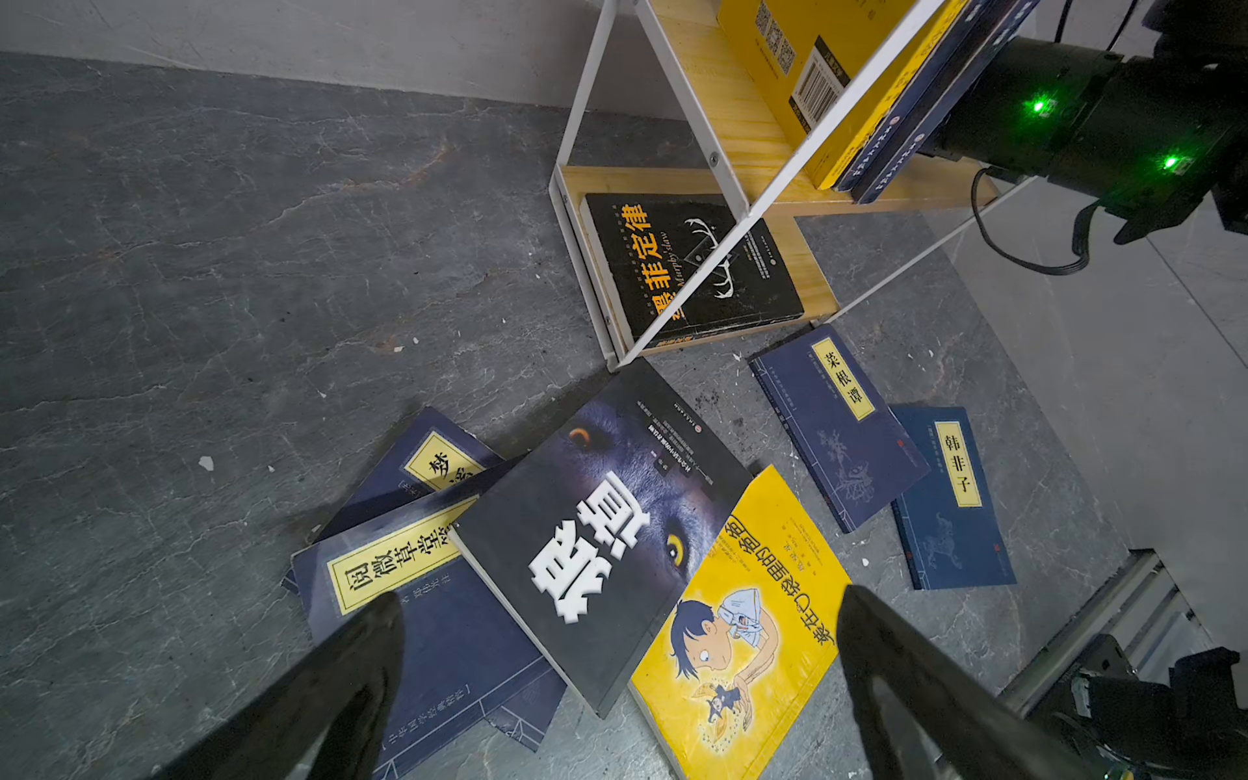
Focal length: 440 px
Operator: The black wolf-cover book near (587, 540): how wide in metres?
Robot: roughly 0.143m
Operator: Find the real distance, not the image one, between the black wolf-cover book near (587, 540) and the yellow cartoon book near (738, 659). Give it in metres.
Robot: roughly 0.148m
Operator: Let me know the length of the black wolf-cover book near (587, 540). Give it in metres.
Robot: roughly 0.209m
